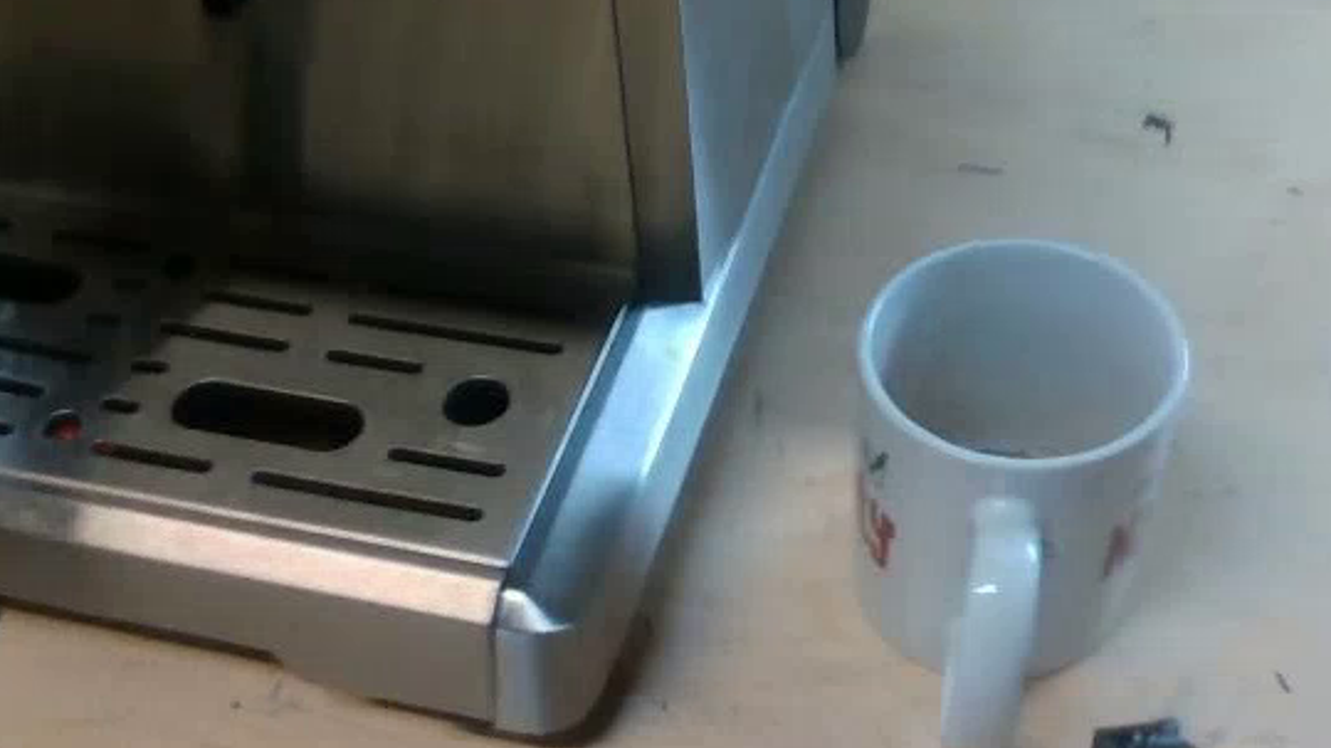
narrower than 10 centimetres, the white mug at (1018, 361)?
Yes
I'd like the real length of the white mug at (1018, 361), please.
12.1 centimetres
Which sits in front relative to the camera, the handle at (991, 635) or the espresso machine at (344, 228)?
The handle
